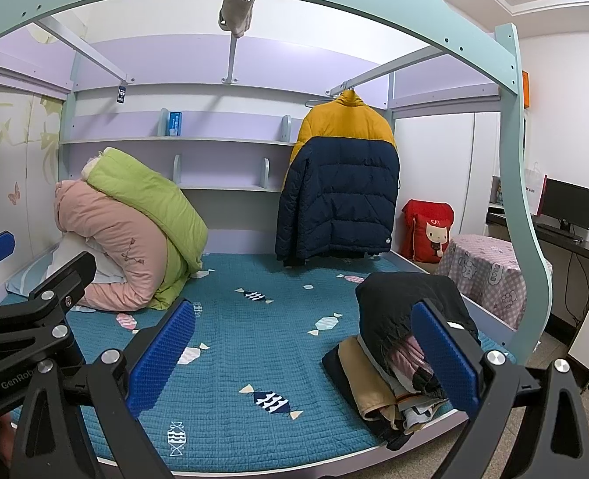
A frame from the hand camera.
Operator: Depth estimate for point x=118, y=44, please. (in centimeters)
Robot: 99.5 cm
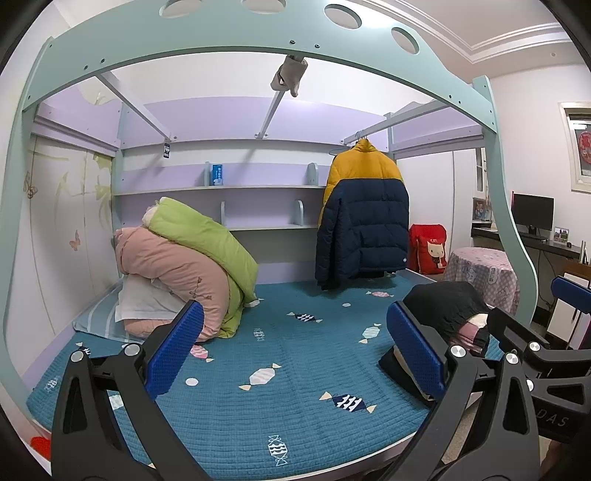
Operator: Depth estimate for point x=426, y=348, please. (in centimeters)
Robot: 7.3 cm
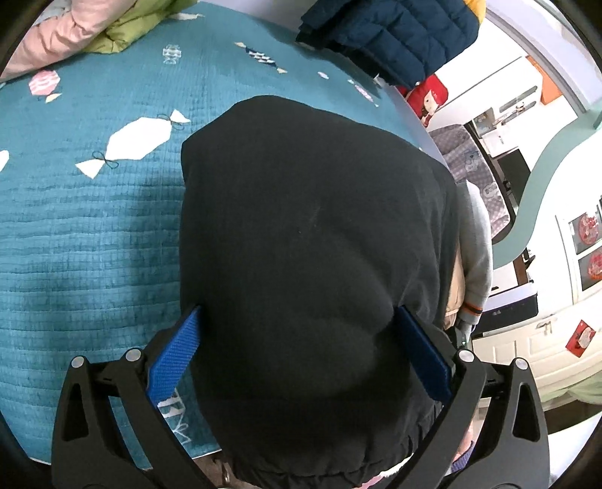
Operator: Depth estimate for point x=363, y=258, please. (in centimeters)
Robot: 11.6 cm
